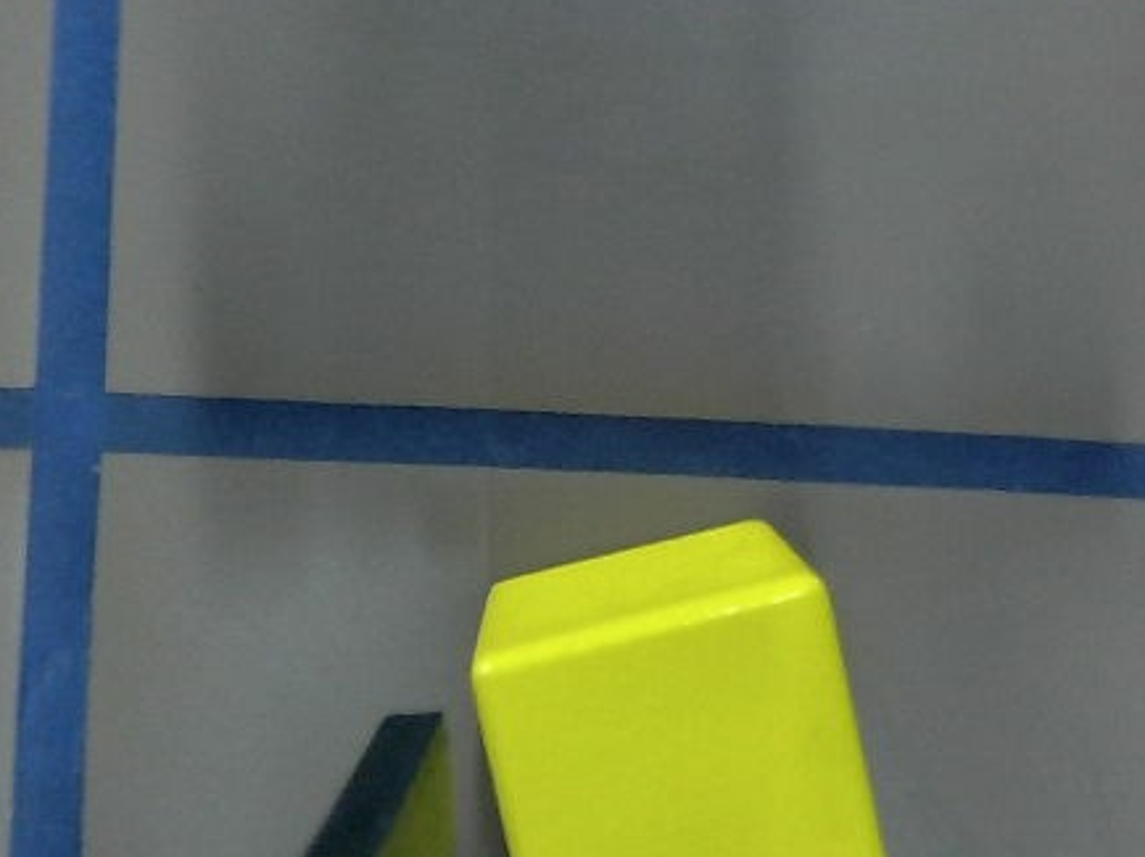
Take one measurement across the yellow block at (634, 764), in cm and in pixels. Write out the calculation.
True size ≈ 4.9 cm
Opposite edges: (497, 797), (857, 713)
Apparent size = √((857 - 497)² + (797 - 713)²) = 370 px
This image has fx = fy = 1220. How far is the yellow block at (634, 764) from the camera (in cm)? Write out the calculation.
Distance = focal length × true size / apparent size = 1220 × 4.9 / 370 = 16.2 cm
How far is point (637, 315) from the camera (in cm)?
20.8
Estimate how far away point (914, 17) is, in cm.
21.2
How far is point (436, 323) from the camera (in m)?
0.204
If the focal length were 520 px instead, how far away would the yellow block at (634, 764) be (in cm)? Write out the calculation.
Distance = focal length × true size / apparent size = 520 × 4.9 / 370 = 6.9 cm
